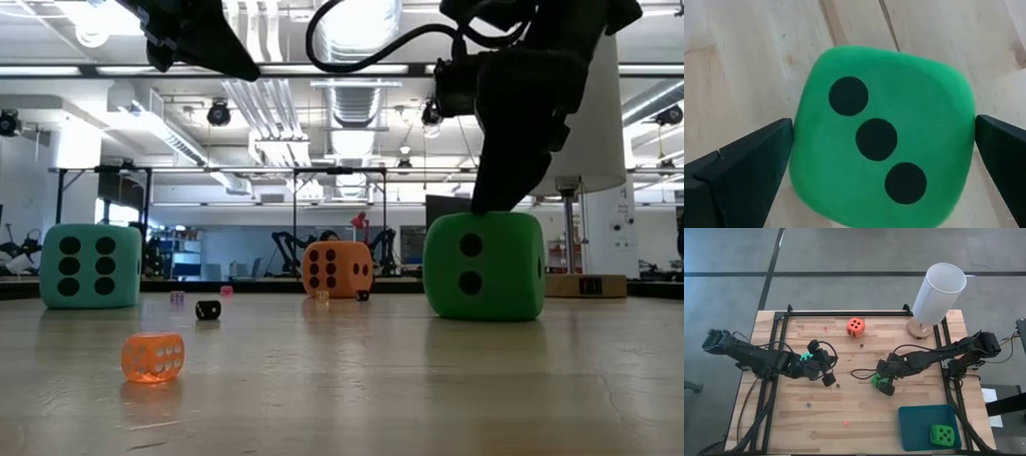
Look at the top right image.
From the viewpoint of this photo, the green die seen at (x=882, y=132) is 4.1 in away.
